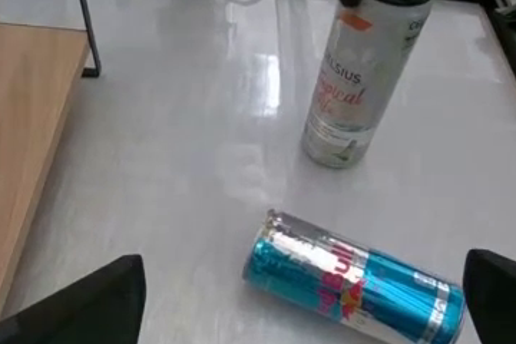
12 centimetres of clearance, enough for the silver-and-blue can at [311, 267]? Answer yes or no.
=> Yes
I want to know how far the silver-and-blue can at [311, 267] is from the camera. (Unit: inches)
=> Roughly 12 inches from the viewpoint.
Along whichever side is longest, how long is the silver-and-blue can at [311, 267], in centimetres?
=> That's around 14 centimetres.
